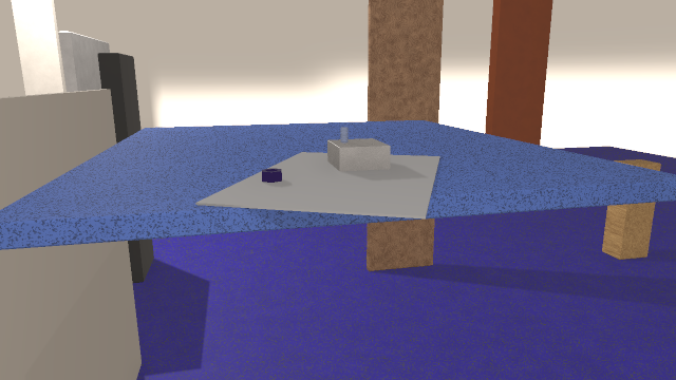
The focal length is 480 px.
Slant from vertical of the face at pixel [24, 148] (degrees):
0 deg
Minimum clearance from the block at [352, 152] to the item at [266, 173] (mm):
91 millimeters
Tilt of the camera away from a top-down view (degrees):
77 deg
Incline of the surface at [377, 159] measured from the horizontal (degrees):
90 deg
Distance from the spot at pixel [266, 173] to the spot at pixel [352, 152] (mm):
135 millimeters
